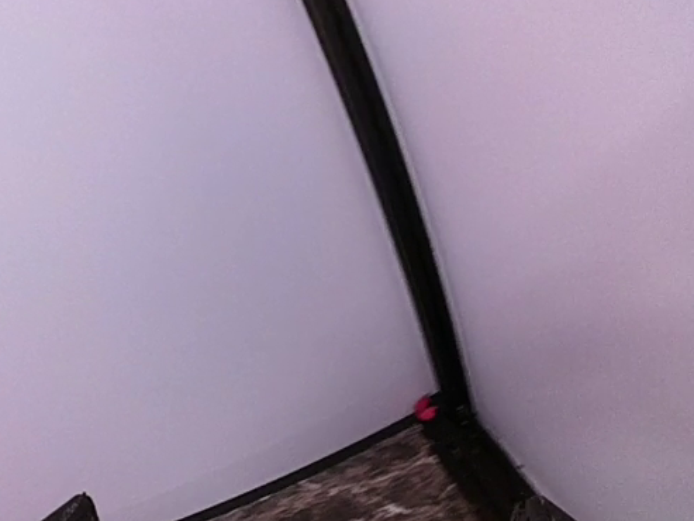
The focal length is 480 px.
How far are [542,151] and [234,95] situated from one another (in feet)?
0.867

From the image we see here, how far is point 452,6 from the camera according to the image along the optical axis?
0.856ft

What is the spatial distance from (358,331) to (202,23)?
33.8cm

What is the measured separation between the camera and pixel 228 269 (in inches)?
17.34

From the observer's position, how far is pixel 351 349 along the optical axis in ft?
1.664

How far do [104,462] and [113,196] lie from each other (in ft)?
0.976

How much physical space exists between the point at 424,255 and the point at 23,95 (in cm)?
40.0

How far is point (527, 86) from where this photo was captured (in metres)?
0.238

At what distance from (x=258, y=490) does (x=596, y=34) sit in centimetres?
53.1

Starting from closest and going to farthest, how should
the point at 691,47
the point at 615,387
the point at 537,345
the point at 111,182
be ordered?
the point at 691,47, the point at 615,387, the point at 537,345, the point at 111,182

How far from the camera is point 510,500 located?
39.6cm

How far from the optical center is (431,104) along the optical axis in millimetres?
348

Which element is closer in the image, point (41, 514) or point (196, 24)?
point (196, 24)

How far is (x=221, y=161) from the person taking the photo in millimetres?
409

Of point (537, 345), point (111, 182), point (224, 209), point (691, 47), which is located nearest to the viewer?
point (691, 47)

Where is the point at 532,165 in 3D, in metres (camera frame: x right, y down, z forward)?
(0.109, -0.056, 0.266)

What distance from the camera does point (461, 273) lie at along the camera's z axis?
435mm

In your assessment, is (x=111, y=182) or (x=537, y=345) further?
(x=111, y=182)

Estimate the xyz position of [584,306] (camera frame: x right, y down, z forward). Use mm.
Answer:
(146, 26, 270)

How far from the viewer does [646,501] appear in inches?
10.07

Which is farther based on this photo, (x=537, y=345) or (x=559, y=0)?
(x=537, y=345)

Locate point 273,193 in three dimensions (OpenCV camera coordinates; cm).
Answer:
(-6.6, -6.1, 43.3)

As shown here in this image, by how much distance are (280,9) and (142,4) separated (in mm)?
120
